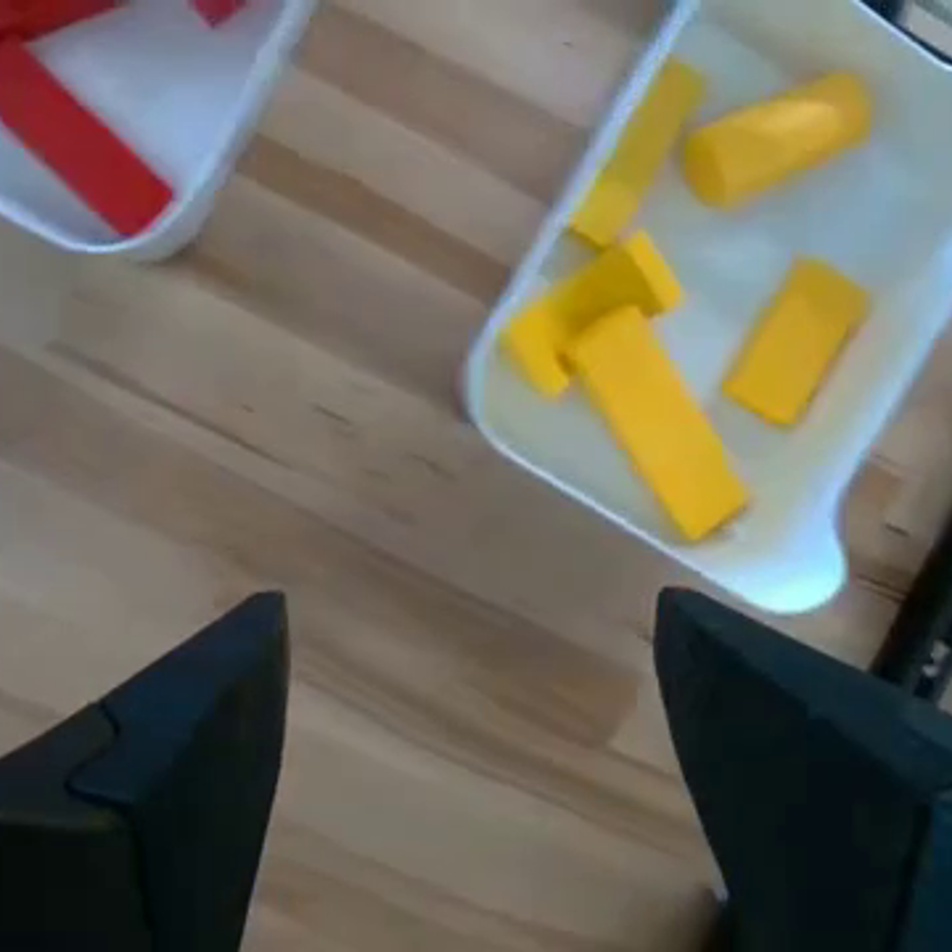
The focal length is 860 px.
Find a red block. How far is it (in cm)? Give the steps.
Location: (17, 88)
Endpoints: (45, 164), (93, 115)
Apparent span = √((93 − 45)² + (164 − 115)²) = 69 px
Real span ≈ 2.4 cm
Depth = focal length × real span ÷ apparent span = 860 × 2.4 ÷ 69 = 29.9 cm
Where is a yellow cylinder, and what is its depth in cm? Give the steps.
Location: (786, 133)
Endpoints: (688, 182), (868, 92)
Apparent span = √((868 − 688)² + (182 − 92)²) = 201 px
Real span ≈ 7.3 cm
Depth = focal length × real span ÷ apparent span = 860 × 7.3 ÷ 201 = 31.2 cm
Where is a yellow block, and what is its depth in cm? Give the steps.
Location: (633, 382)
Endpoints: (595, 322), (721, 524)
Apparent span = √((721 − 595)² + (524 − 322)²) = 238 px
Real span ≈ 9.4 cm
Depth = focal length × real span ÷ apparent span = 860 × 9.4 ÷ 238 = 34.0 cm
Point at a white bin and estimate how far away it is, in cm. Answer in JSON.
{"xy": [175, 78], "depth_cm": 30.8}
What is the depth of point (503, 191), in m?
0.33
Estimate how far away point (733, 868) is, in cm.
8.7
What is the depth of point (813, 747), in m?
0.07
